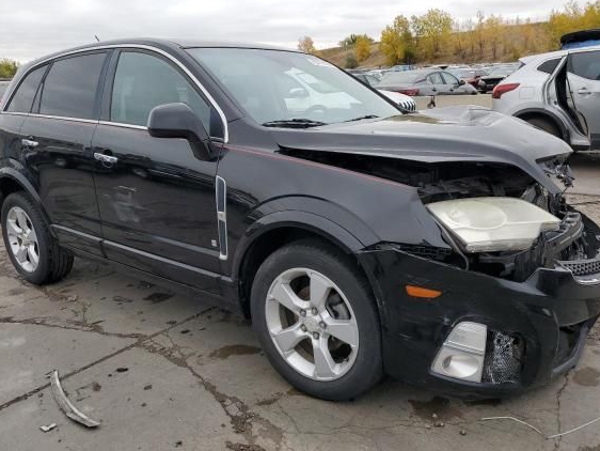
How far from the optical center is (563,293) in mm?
2247

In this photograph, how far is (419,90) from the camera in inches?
676

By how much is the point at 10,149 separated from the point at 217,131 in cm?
226

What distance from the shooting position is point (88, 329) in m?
3.74

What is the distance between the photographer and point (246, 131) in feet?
9.51

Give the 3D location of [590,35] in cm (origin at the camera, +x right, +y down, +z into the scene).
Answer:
(451, -293, 887)

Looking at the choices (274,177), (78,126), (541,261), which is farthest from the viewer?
(78,126)

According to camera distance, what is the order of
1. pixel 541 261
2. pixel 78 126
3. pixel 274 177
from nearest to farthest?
1. pixel 541 261
2. pixel 274 177
3. pixel 78 126

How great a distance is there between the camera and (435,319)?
7.60 ft

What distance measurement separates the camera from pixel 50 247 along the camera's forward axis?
4.36 metres

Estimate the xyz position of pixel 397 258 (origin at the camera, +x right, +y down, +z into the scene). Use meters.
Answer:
(0.40, 0.13, 2.32)

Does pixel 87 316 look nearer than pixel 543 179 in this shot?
No

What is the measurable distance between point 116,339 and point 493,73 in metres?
29.5

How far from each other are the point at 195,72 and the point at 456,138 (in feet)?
4.90

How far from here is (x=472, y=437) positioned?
8.09 feet

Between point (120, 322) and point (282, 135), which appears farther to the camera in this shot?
point (120, 322)

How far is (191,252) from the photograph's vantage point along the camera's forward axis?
315cm

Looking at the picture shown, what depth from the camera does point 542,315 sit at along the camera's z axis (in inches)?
87.9

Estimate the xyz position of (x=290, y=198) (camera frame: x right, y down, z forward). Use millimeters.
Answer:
(-41, -124, 2615)

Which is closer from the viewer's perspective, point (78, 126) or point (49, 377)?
point (49, 377)

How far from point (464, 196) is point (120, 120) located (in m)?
2.18

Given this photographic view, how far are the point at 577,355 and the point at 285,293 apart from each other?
134 cm

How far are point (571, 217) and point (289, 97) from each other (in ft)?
5.42
